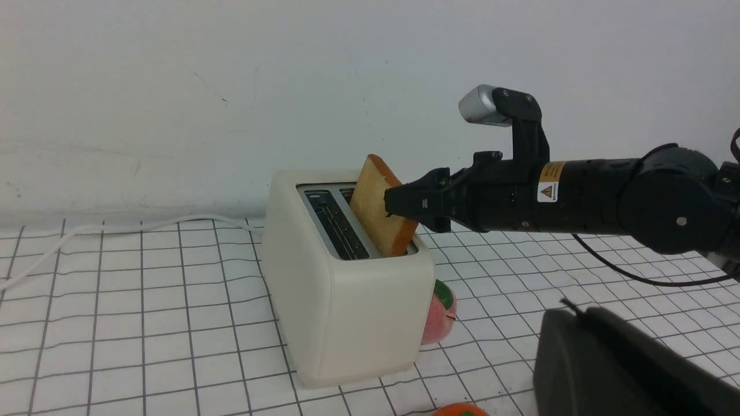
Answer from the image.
the spot at x=151, y=84 distance to camera (inches): 26
depth diff the spot at x=285, y=74 - the spot at x=57, y=42 (inches): 5
depth of the spot at x=132, y=113 (inches): 27
more distant of the spot at x=69, y=196 / the spot at x=478, y=391: spot at x=69, y=196
straight-line distance the spot at x=69, y=196 to the spot at x=57, y=42 (inches): 8
straight-line distance the spot at x=132, y=113 to the spot at x=478, y=391 (inches): 22
camera-to-spot at x=139, y=45 distance (inches): 25
